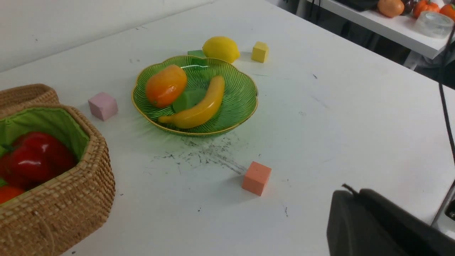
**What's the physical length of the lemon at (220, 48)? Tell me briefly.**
Best guess, 8.8 centimeters.

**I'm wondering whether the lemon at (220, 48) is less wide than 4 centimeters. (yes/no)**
no

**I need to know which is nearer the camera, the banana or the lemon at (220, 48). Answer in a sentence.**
The banana sits closer.

